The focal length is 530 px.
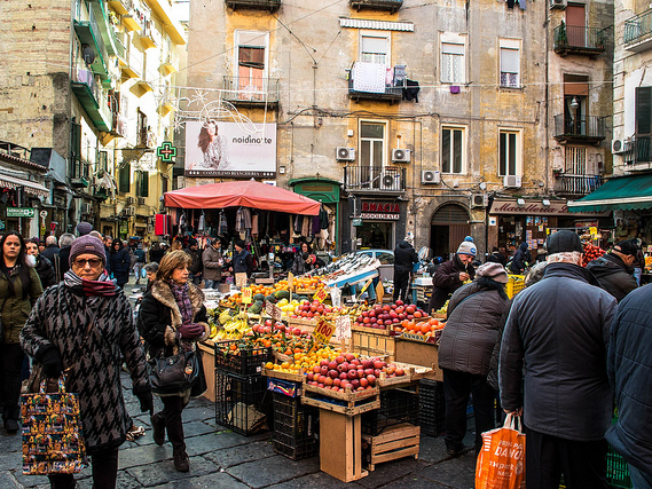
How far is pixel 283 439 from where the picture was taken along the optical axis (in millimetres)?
4744

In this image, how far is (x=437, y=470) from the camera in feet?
14.9

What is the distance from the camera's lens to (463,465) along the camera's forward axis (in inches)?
182

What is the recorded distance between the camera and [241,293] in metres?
8.35

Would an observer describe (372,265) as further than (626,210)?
No

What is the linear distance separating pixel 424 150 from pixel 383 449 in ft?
61.5

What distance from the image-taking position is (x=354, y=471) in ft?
14.2

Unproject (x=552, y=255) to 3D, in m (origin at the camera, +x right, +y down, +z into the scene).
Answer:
(1.41, 0.07, 3.32)

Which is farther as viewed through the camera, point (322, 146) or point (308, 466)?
point (322, 146)

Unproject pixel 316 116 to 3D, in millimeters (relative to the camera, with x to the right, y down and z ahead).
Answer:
(-368, -5101, 21137)

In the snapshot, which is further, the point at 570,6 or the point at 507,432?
the point at 570,6

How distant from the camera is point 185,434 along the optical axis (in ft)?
17.3

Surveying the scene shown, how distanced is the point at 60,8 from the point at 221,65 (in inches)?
229

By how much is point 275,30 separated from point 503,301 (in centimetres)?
1897

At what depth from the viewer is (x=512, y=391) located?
3391 mm

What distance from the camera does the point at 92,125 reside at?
2337 centimetres

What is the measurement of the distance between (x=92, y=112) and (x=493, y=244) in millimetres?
17537

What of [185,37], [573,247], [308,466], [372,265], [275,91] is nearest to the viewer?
[573,247]

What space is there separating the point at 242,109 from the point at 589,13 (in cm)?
1559

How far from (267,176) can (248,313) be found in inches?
527

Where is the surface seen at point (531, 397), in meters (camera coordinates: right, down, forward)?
(1.21, 0.91, 3.17)

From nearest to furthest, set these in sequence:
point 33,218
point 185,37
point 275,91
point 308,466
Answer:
point 308,466 → point 33,218 → point 275,91 → point 185,37

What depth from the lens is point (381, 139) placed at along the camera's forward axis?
2209cm
